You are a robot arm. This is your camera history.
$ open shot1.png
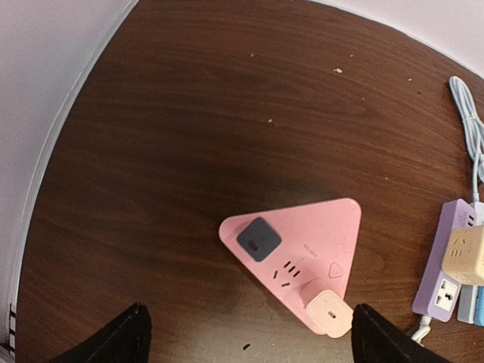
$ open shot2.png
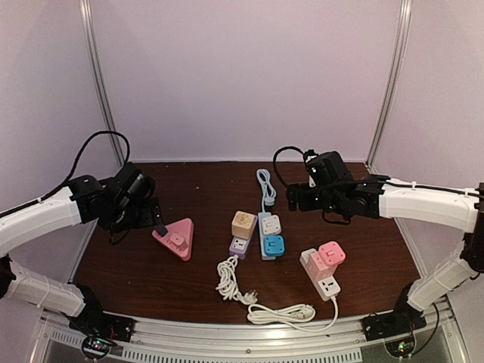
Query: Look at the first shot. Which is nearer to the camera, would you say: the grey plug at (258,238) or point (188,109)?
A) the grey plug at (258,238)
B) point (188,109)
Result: A
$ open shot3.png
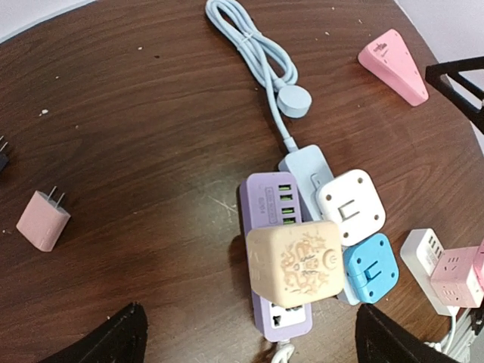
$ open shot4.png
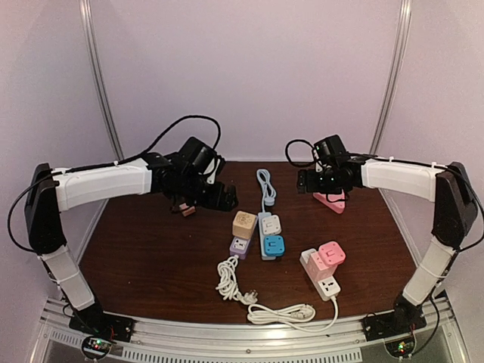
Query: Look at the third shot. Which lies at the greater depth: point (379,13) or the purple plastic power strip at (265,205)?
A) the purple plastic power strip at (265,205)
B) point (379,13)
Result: B
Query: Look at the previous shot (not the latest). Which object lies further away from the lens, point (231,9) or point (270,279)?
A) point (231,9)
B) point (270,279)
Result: A
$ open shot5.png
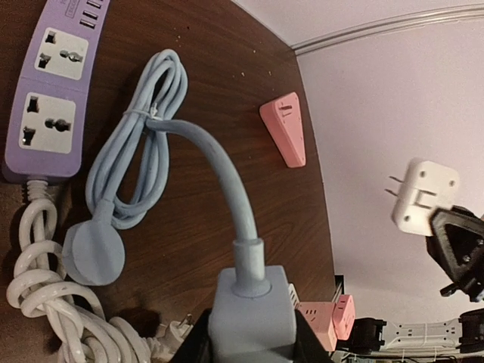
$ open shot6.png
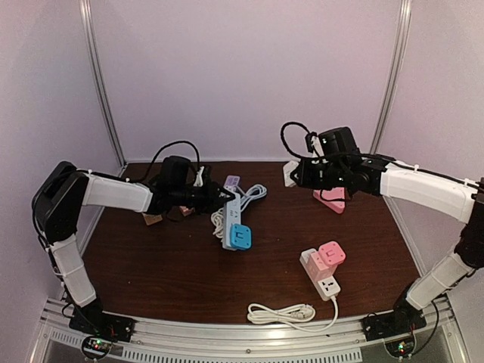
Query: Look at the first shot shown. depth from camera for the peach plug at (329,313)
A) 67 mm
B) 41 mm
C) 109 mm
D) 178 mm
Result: D
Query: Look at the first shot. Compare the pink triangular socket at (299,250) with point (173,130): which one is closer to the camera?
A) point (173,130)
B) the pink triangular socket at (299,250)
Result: B
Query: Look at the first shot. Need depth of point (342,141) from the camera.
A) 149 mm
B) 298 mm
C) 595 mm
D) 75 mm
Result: B
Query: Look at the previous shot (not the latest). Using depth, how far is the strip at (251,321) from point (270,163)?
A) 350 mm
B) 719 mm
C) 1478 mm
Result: A
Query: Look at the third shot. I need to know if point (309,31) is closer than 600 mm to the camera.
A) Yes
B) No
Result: A
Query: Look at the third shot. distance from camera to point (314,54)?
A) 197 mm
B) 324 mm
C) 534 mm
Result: B
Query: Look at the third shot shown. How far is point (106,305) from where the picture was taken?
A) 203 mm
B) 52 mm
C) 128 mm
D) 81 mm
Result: A
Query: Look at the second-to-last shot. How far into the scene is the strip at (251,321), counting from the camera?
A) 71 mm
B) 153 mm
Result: A
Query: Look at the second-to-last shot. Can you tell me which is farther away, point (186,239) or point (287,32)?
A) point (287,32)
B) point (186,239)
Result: A
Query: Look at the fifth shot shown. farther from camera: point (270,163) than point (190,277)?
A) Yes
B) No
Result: A
